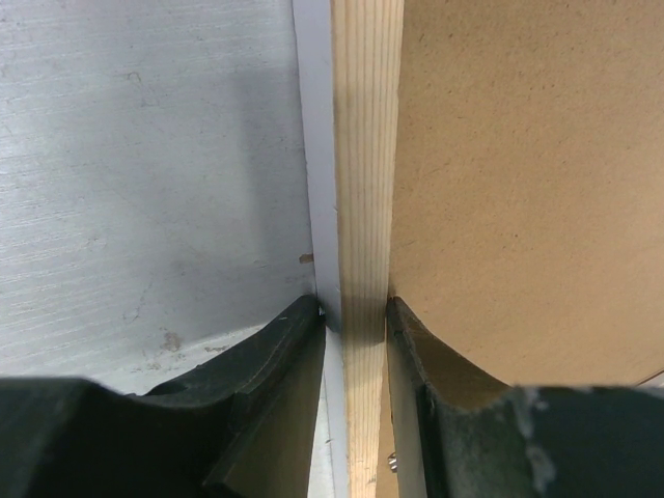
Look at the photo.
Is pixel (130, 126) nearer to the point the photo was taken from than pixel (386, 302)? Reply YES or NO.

YES

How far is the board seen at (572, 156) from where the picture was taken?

approximately 148 mm

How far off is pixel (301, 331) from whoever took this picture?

approximately 111 mm

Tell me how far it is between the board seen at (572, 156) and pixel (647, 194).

approximately 64 mm

